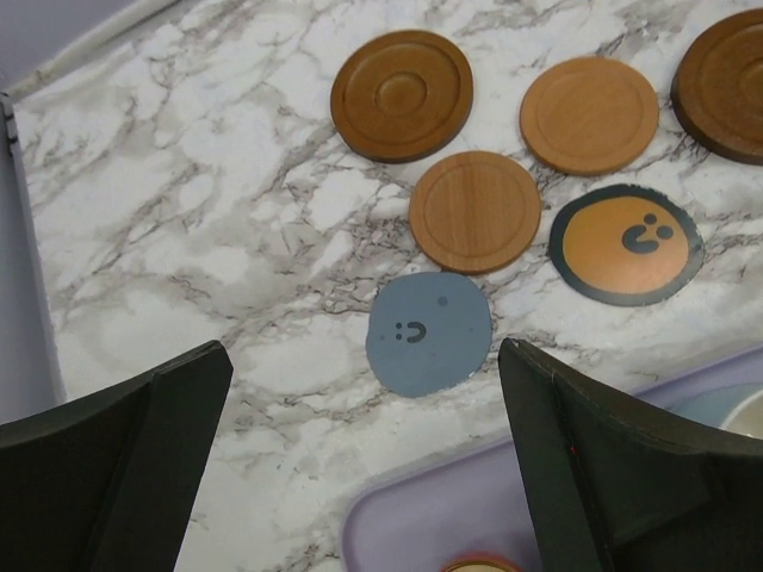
how far sideways is the marked coaster at [624, 244] from the tool tip
Right: 0.163 m.

Work out how far the gripper fingertips are from the tan coaster at [475, 203].
0.204 m.

how far till the fingertips are even with the marked coaster at [624, 244]
0.134 m.

How far is it from the fingertips to the orange coaster at [589, 113]?
0.268 m.

Determine whether the grey-blue coaster at [430, 330] is positioned to the right of the gripper in the frame. True or false?
True.

Along the approach direction, how far must the gripper still advance to reach the grey-blue coaster at [430, 330]?
0.100 m.

